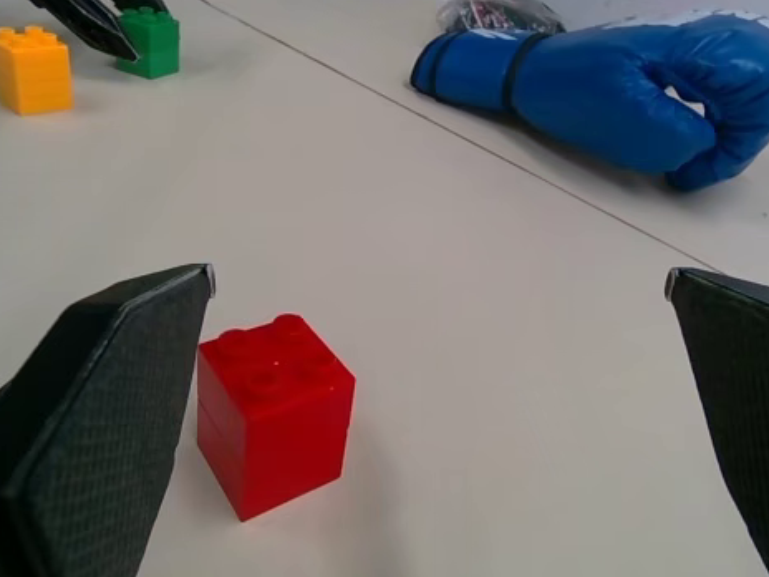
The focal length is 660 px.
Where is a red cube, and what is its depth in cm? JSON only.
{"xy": [272, 413], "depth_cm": 15.3}
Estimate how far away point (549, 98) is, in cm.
43.2
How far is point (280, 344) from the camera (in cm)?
17.2
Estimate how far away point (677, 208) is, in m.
0.398
